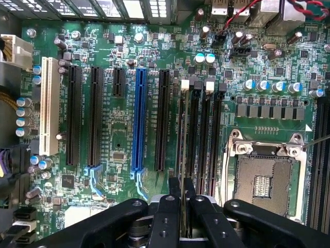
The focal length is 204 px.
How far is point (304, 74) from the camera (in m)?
0.18
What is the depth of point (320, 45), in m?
0.18
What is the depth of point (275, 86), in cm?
17.6
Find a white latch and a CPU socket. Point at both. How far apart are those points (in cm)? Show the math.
White latch: pixel (184, 85), depth ≈ 16.8 cm
CPU socket: pixel (263, 180), depth ≈ 18.6 cm
Gap across the image ≈ 11.2 cm
Depth gap = 18.6 - 16.8 = 1.8 cm
Straight-line distance = sqrt(gap across the image^2 + depth gap^2) = sqrt(11.2^2 + 1.8^2) = 11.3 cm
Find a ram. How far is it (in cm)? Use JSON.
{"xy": [181, 155], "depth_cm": 18.6}
